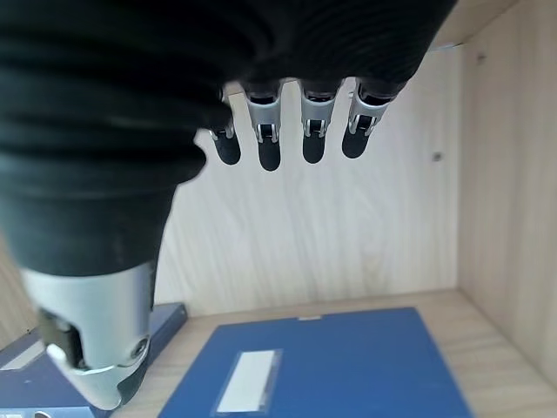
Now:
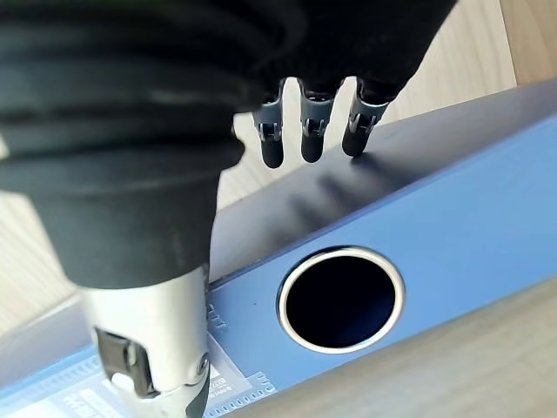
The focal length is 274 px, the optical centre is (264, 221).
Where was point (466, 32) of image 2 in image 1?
[428, 234]
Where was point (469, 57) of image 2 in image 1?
[426, 246]
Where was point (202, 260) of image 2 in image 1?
on the gripper
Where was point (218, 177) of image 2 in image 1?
on the gripper
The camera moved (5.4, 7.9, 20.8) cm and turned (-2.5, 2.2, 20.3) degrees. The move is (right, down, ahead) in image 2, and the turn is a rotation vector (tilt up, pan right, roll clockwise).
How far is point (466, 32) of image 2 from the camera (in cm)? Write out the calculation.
In image 1: (428, 234)
Lens distortion: small
Without the rotation = (428, 234) rotated by (2.5, -2.2, -20.3) degrees = (407, 167)
Parallax in y = 167 − 32 = 135 px
Pixels from centre = 167 − 221 = -54 px
Depth = (focal length × move down − pixels from centre × move ahead) / parallax = (274 × 7.9 − (-54) × 20.8) / 135 = (2164.6 − (-1123.2)) / 135 = 3287.8 / 135 = 24.4 cm
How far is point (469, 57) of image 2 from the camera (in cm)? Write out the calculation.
In image 1: (426, 246)
Lens distortion: small
Without the rotation = (426, 246) rotated by (2.5, -2.2, -20.3) degrees = (409, 179)
Parallax in y = 179 − 57 = 122 px
Pixels from centre = 179 − 221 = -42 px
Depth = (focal length × move down − pixels from centre × move ahead) / parallax = (274 × 7.9 − (-42) × 20.8) / 122 = (2164.6 − (-873.6)) / 122 = 3038.2 / 122 = 24.9 cm
